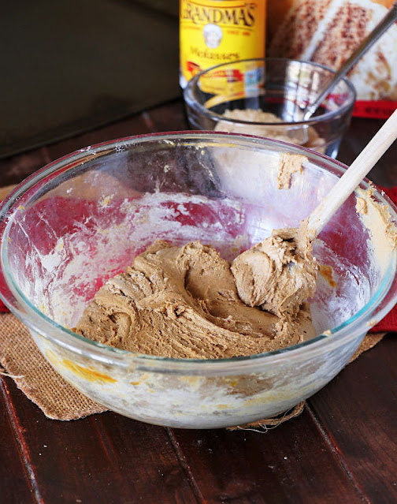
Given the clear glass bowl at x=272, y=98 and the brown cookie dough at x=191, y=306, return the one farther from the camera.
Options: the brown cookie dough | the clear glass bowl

the clear glass bowl

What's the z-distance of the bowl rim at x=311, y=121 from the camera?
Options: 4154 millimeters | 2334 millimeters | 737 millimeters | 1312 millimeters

737 millimeters

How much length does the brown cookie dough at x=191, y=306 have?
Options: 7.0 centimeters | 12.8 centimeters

12.8 centimeters

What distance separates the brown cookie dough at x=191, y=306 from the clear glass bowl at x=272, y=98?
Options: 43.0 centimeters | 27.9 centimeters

27.9 centimeters

